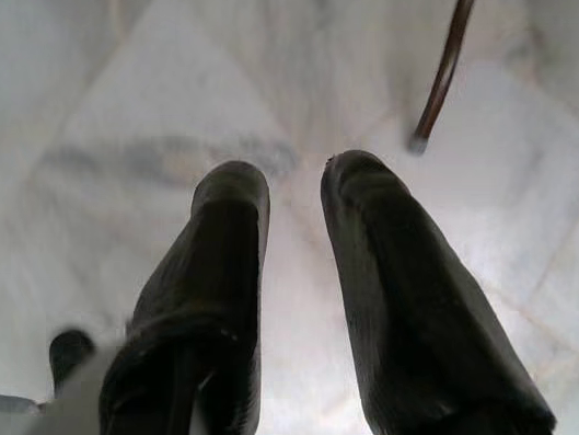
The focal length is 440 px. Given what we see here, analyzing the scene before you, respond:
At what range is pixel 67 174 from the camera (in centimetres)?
64.0

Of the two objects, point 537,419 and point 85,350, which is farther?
point 85,350

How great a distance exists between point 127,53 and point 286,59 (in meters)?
0.23

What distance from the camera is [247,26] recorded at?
0.64 meters

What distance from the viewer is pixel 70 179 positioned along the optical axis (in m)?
0.64

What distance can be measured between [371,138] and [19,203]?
0.52 m

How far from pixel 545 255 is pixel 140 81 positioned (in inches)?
25.48

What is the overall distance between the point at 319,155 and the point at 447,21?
0.878 ft

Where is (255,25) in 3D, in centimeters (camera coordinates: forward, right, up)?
(64.0, -4.9, 27.6)

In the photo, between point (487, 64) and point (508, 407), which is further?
point (487, 64)

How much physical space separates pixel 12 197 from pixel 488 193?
69.3cm

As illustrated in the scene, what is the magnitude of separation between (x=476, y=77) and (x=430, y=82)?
6.8cm

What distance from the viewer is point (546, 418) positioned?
0.09 metres

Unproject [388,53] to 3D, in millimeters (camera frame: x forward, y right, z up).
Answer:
(639, 142, 237)

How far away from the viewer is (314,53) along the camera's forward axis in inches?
25.18

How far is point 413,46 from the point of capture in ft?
2.10

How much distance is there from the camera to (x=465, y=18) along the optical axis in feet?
1.73

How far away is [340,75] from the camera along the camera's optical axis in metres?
0.64

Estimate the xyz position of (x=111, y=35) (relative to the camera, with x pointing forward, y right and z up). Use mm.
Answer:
(638, -256, 261)

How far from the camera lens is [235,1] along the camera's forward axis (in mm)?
640

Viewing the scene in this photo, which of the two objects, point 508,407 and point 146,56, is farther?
point 146,56
